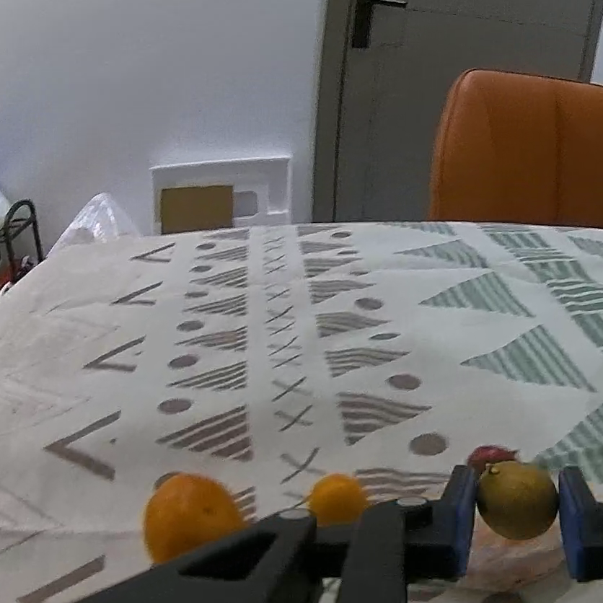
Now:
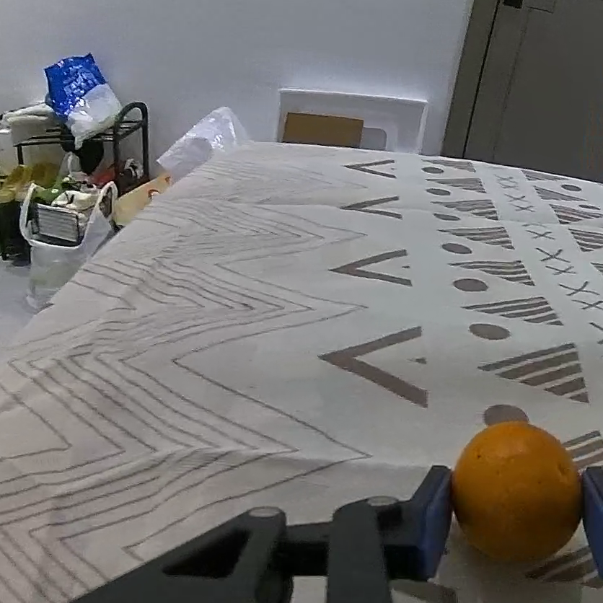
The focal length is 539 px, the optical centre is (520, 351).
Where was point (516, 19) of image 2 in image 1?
[366, 59]
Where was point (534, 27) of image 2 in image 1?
[385, 65]
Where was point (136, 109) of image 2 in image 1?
[24, 206]
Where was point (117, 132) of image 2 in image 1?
[9, 232]
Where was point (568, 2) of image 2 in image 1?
[415, 33]
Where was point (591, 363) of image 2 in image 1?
[261, 421]
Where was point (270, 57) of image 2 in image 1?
[139, 137]
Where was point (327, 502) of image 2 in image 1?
[31, 562]
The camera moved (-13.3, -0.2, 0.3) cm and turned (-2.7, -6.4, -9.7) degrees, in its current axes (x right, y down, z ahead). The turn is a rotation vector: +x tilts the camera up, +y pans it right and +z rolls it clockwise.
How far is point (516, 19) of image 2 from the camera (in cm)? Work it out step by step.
Match in image 1: (366, 59)
Lens distortion: too large to triangulate
Depth by eye: about 135.9 cm
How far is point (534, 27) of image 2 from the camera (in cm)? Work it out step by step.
Match in image 1: (385, 65)
Lens distortion: too large to triangulate
Depth by eye: about 138.3 cm
